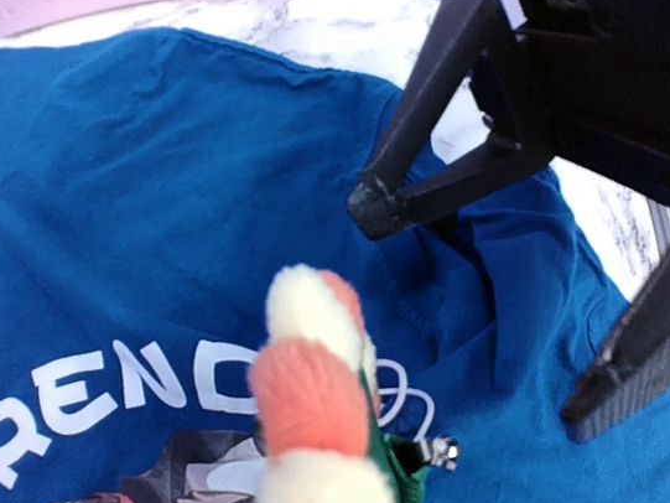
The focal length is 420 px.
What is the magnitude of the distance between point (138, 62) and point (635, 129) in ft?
0.78

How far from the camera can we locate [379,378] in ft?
0.47

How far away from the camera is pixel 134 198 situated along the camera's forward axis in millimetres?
168

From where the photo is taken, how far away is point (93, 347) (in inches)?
5.15

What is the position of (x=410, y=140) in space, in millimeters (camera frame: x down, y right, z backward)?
(-29, 20, -107)

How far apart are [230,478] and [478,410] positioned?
0.286 ft

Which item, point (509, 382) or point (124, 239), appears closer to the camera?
point (509, 382)

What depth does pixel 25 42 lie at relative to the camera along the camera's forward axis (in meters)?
0.23

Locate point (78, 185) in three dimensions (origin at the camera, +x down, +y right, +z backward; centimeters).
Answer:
(-3.0, -11.5, -16.5)

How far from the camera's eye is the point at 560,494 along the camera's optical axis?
129mm

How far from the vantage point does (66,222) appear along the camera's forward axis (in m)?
0.15

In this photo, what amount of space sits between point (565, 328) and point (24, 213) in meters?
0.24

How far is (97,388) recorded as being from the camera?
0.407ft

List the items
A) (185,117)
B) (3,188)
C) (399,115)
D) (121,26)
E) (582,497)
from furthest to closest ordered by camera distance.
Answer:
(121,26) → (185,117) → (3,188) → (582,497) → (399,115)

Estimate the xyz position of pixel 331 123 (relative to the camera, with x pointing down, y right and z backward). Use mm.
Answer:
(-65, -2, -209)

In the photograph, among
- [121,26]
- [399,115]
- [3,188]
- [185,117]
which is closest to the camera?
[399,115]

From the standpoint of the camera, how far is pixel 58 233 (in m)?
0.15

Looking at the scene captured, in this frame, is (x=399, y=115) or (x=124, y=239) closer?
(x=399, y=115)

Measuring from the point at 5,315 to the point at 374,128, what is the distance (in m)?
0.19

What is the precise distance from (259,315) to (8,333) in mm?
100

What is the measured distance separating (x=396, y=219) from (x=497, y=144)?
0.156 feet

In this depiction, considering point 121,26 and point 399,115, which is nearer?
point 399,115

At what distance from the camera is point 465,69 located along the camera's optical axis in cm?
10.4
